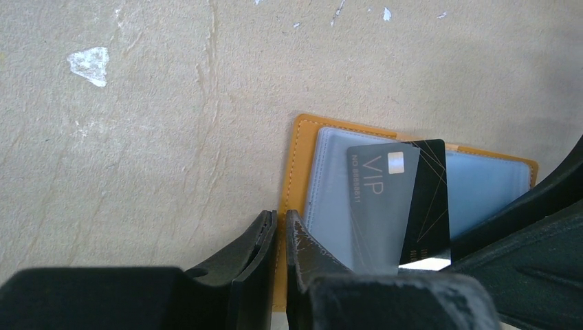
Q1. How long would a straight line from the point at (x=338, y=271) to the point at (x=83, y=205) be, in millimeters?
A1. Approximately 122 millimeters.

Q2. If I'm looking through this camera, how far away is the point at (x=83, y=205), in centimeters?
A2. It's about 13.2 centimeters away.

